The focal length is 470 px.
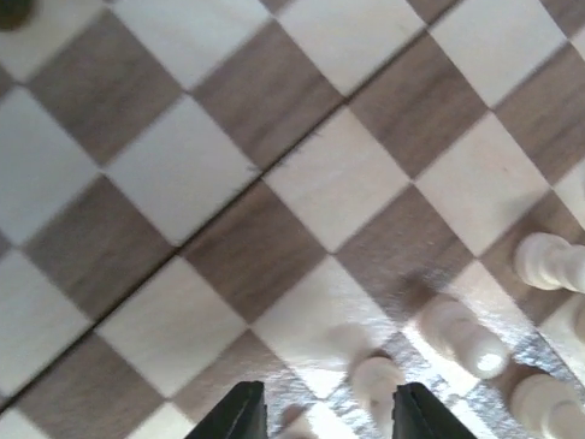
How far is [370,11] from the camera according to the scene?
12.9cm

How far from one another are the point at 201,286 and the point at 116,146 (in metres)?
0.044

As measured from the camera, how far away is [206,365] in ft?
0.431

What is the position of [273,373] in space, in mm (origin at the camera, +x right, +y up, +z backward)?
(-5, -44, -132)

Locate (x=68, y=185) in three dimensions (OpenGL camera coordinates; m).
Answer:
(-0.059, 0.009, -0.128)

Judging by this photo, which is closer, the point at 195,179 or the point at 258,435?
the point at 258,435

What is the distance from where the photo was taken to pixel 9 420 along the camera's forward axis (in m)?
0.130

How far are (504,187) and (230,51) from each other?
8.5 centimetres

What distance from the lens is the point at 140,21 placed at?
128 millimetres

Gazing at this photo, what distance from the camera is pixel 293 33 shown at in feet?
0.422

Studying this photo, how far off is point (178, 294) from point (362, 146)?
0.213ft

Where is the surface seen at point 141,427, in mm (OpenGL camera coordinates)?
(-42, -58, -132)

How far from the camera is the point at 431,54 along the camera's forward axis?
13.0 cm

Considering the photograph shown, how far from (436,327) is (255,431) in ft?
0.209

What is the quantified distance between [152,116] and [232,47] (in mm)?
28

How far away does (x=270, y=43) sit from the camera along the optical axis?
0.129 metres

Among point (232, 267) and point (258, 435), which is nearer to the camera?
point (258, 435)

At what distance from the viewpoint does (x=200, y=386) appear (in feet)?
0.432

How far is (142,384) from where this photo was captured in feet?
0.430

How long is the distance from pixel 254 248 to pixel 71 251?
0.049 m
